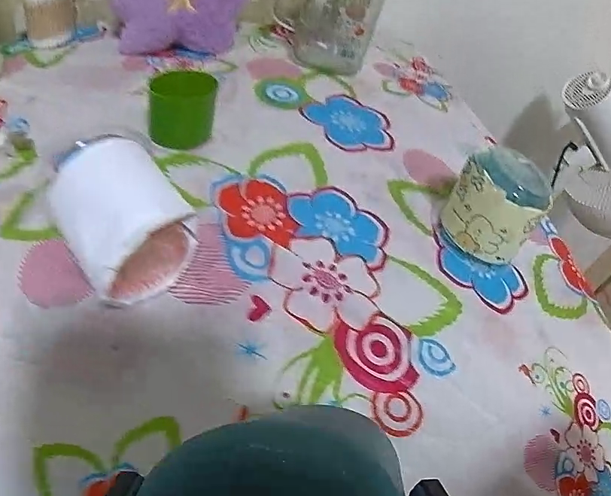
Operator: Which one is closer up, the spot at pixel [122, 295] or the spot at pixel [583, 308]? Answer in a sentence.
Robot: Comparing the spot at pixel [122, 295] with the spot at pixel [583, 308], the nearer to the camera is the spot at pixel [122, 295].
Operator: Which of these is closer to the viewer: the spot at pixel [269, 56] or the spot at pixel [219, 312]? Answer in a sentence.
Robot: Of the spot at pixel [269, 56] and the spot at pixel [219, 312], the camera is closer to the spot at pixel [219, 312].
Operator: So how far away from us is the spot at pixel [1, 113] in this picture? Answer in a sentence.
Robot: The distance from the camera to the spot at pixel [1, 113] comes out to 34.1 centimeters.
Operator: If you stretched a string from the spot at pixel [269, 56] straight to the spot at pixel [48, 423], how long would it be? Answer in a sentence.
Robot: The estimated distance from the spot at pixel [48, 423] to the spot at pixel [269, 56] is 41.8 centimeters.
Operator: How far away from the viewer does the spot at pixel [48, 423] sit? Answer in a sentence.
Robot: In camera coordinates, the spot at pixel [48, 423] has a depth of 18.9 centimeters.
